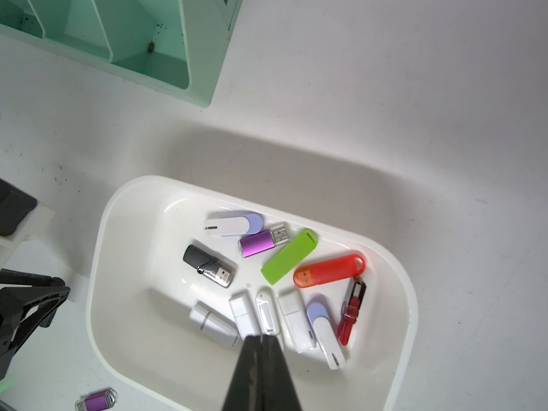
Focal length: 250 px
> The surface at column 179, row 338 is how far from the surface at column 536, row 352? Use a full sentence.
The 3D distance between the surface at column 536, row 352 and the surface at column 179, row 338 comes to 12.3 inches.
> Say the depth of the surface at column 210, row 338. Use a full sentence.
From the viewpoint of this photo, the surface at column 210, row 338 is 10.0 inches away.
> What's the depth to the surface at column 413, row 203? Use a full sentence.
Looking through the camera, the surface at column 413, row 203 is about 8.8 inches away.
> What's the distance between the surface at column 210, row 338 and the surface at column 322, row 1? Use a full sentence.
The 3D distance between the surface at column 210, row 338 and the surface at column 322, row 1 comes to 12.5 inches.
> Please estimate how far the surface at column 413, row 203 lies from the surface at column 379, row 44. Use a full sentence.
The Euclidean distance from the surface at column 413, row 203 to the surface at column 379, row 44 measures 5.1 inches.
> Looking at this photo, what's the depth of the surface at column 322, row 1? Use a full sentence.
The surface at column 322, row 1 appears at a camera distance of 8.9 inches.
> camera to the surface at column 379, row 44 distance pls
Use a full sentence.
The distance between the lens and the surface at column 379, row 44 is 8.8 inches.
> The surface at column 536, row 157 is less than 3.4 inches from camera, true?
no
